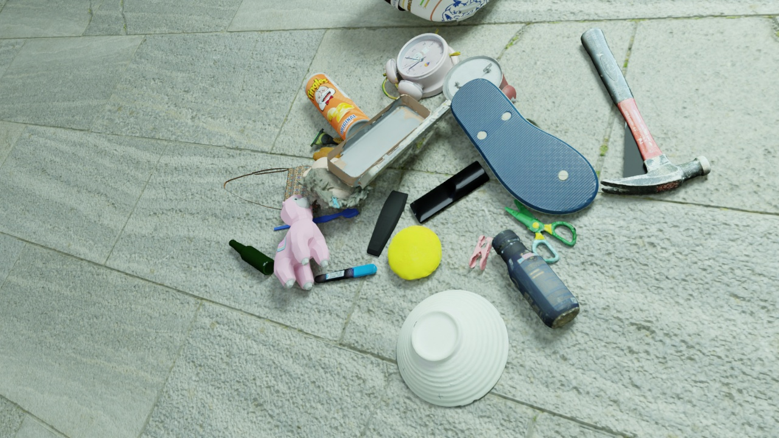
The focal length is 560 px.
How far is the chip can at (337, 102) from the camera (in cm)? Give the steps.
Opposite edges: (309, 77), (356, 129)
Physical span across the line of sight ≈ 13.8 cm
Span in the image = √((356 − 309)² + (129 − 77)²) = 70 px
Distance from the camera = focal length × physical span ÷ span in the image = 560 × 13.8 ÷ 70 = 110.4 cm
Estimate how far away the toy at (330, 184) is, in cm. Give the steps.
Opposite edges: (305, 171), (358, 205)
Physical span across the line of sight ≈ 11.6 cm
Span in the image = √((358 − 305)² + (205 − 171)²) = 63 px
Distance from the camera = focal length × physical span ÷ span in the image = 560 × 11.6 ÷ 63 = 103.1 cm
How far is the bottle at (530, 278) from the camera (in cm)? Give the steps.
Opposite edges: (498, 233), (568, 322)
Physical span across the line of sight ≈ 16.4 cm
Span in the image = √((568 − 498)² + (322 − 233)²) = 113 px
Distance from the camera = focal length × physical span ÷ span in the image = 560 × 16.4 ÷ 113 = 81.3 cm
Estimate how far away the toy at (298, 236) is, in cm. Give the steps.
Opposite edges: (300, 195), (286, 287)
Physical span across the line of sight ≈ 16.7 cm
Span in the image = √((300 − 286)² + (287 − 195)²) = 93 px
Distance from the camera = focal length × physical span ÷ span in the image = 560 × 16.7 ÷ 93 = 100.6 cm
